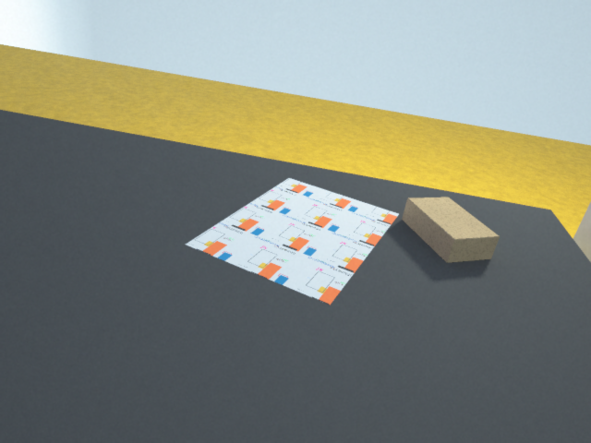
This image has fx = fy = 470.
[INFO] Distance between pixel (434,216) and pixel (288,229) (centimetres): 22.0
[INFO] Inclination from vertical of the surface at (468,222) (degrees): 90
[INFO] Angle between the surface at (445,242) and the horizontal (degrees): 90
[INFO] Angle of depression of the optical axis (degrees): 28
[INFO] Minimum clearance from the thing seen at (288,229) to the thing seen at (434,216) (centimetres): 0.9
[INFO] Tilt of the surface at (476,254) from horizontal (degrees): 90
